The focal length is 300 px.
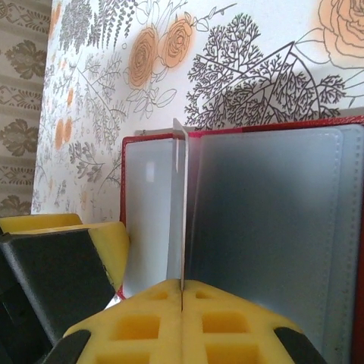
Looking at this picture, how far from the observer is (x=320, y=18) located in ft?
0.31

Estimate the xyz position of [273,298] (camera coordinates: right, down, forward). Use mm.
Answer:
(30, 38, 98)

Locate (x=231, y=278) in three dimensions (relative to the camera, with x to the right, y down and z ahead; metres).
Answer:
(0.019, 0.037, 0.113)

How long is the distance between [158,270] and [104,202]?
0.318 feet

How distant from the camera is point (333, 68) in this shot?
0.300ft

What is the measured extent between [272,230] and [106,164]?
0.17 meters

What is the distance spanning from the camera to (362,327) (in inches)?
2.99

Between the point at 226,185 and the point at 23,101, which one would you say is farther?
the point at 23,101

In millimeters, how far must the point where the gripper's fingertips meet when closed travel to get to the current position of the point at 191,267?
41

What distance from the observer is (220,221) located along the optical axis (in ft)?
0.39

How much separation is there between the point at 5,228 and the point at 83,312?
12.5cm

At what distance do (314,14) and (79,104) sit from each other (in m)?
0.26

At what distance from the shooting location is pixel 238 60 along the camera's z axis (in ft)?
0.41

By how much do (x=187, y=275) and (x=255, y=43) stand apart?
10.4 centimetres

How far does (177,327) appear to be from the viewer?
64 millimetres

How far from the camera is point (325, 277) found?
0.274 feet

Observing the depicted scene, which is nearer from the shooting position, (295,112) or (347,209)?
(347,209)

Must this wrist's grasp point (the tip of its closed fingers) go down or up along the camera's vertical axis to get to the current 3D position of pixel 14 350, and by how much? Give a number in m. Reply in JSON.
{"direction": "down", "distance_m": 0.036}

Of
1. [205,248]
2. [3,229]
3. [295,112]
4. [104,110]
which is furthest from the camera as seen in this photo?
[104,110]

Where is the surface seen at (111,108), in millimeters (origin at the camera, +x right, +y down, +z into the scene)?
(-56, -58, 235)

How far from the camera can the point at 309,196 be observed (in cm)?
8.8

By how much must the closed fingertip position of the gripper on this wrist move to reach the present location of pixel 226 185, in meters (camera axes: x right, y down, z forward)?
(0.017, -0.034, 0.023)

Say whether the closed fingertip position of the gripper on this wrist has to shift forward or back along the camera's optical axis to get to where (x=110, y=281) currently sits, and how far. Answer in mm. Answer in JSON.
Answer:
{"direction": "forward", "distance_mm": 53}

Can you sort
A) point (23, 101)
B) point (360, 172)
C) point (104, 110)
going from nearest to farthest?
point (360, 172), point (104, 110), point (23, 101)

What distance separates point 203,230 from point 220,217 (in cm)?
1.2

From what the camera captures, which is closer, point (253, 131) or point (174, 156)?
point (253, 131)

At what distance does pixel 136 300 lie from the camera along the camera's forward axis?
77mm
